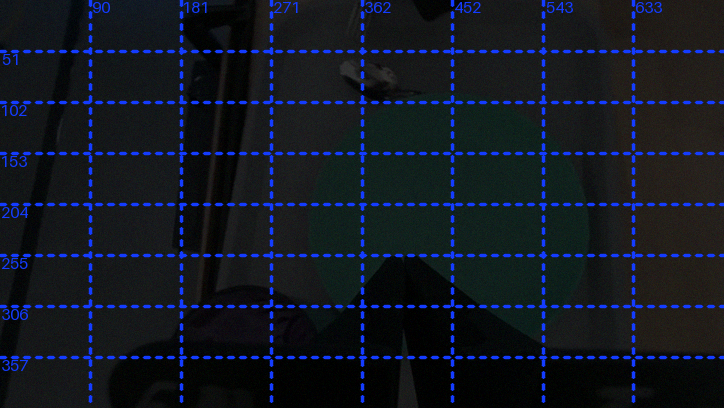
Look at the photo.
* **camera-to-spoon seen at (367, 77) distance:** 38.7 centimetres
